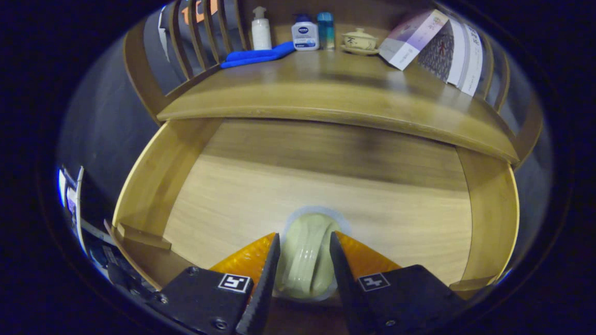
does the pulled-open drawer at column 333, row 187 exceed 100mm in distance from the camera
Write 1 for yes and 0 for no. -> 1
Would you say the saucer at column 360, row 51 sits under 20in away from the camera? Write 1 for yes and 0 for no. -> 1
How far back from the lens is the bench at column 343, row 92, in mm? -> Looks like 140mm.
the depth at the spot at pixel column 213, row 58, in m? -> Approximately 0.249m.
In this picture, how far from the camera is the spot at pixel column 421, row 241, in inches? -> Depth: 5.7in.
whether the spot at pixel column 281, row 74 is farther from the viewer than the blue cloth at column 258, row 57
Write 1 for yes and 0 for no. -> 0
